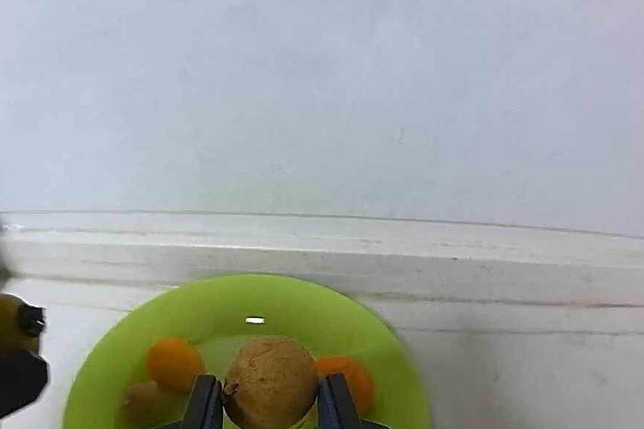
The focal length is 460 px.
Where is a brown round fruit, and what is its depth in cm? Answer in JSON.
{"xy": [269, 391], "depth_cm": 11.1}
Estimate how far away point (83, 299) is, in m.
0.359
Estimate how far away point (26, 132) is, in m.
0.294
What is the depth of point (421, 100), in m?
0.244
